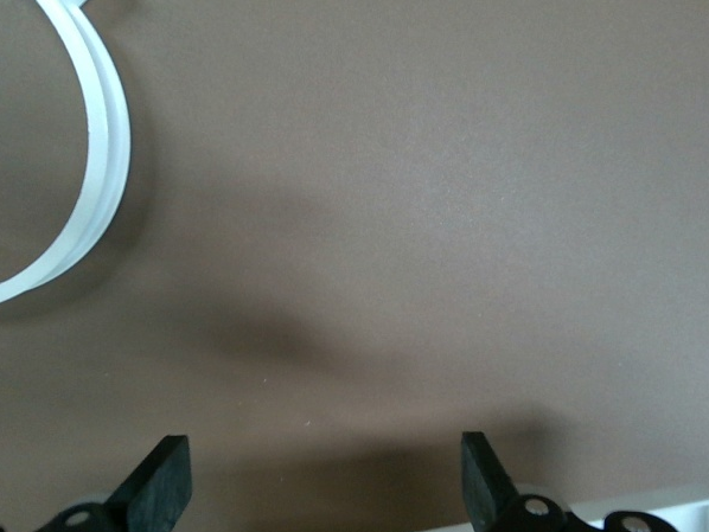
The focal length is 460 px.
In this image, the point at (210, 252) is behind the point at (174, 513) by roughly 3 inches.
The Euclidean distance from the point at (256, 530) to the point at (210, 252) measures 6 inches.
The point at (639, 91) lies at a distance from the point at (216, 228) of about 9 inches.
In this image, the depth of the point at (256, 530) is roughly 10 inches.
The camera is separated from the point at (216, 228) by 9 inches.
